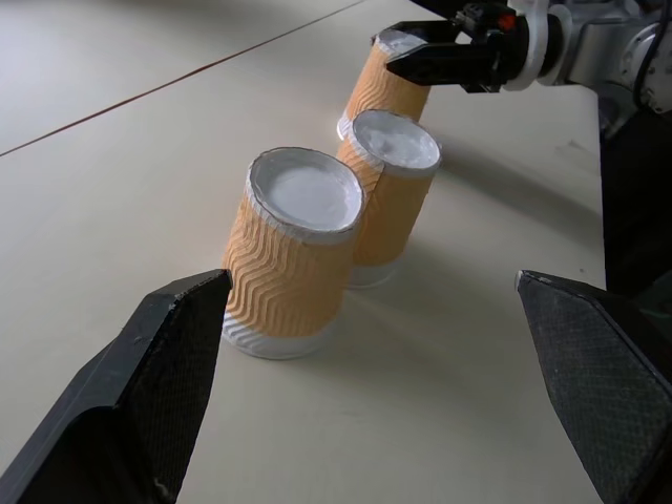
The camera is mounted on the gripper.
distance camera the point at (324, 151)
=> Approx. 340 millimeters
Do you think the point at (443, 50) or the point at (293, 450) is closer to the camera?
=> The point at (293, 450)
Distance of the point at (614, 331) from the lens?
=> Approx. 67 millimeters
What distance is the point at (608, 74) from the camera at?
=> Approx. 316 millimeters
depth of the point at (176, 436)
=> Approx. 70 millimeters
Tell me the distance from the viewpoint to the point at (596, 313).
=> Approx. 71 millimeters
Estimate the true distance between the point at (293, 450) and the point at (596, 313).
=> Approx. 160 millimeters
